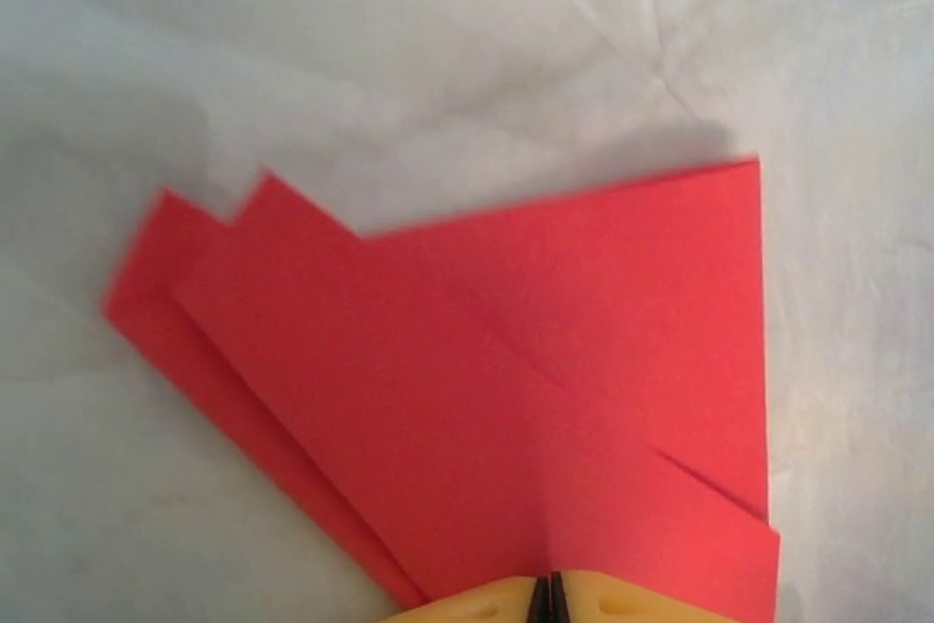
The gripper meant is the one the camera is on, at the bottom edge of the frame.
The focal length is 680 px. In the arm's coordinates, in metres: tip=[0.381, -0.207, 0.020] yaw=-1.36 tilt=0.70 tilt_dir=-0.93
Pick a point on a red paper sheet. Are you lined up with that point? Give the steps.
Red paper sheet: pixel (486, 474)
Where the gripper would land if lowered straight down: (538, 599)
Offset right in the image ≈ -0.009 m
Offset up in the image ≈ 0.020 m
Image right, in the arm's axes = (cos(yaw), sin(yaw)) = (cos(-1.36), sin(-1.36)) = (0.209, -0.978)
Image up, in the arm's axes = (-sin(yaw), cos(yaw)) = (0.978, 0.209)
Move = offset right × image right + offset up × image up = -0.009 × (0.209, -0.978) + 0.020 × (0.978, 0.209) = (0.018, 0.013) m
Target = tip + move = (0.381, -0.207) + (0.018, 0.013) = (0.399, -0.194) m
Distance to move = √(0.018² + 0.013²) = 0.022 m
Lined up (within 0.02 m)? 0.022 ≥ 0.02, so no
